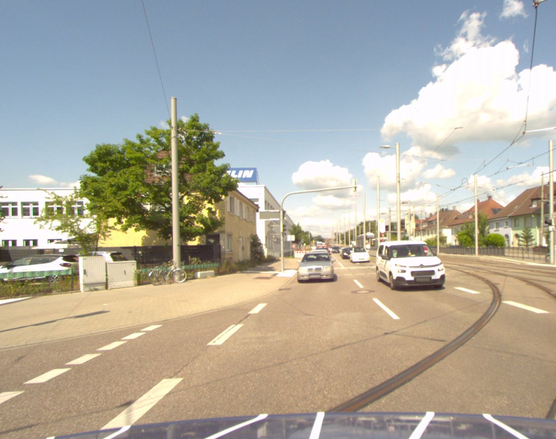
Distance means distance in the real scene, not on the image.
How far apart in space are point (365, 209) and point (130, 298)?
37.8m

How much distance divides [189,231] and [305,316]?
11.8 m

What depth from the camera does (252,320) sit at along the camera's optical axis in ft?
26.3

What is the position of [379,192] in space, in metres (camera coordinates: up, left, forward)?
(2.85, -10.85, 33.44)

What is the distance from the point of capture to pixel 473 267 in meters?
19.9

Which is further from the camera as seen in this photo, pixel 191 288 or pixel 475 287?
pixel 191 288

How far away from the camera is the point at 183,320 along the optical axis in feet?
28.6

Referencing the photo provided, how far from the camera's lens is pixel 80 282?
1360 centimetres

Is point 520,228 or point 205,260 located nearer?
point 205,260

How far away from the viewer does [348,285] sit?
13440 millimetres

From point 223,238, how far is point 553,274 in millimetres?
19489

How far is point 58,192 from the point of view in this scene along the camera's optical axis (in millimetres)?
49252

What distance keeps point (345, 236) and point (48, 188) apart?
182 ft

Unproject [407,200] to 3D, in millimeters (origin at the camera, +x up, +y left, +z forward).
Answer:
(1231, -8531, 20324)

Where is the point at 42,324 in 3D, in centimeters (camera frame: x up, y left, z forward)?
(-269, 585, 884)

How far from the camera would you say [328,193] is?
73.0ft

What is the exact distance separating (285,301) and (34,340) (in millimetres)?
6240

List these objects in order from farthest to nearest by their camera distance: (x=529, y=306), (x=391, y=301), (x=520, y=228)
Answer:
(x=520, y=228)
(x=391, y=301)
(x=529, y=306)

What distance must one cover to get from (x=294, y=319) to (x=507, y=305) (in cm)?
545

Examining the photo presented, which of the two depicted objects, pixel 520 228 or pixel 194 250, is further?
pixel 520 228

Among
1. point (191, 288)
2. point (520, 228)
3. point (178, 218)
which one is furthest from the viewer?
point (520, 228)

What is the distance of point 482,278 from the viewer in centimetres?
1313

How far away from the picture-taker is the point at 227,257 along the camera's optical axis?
23.4m
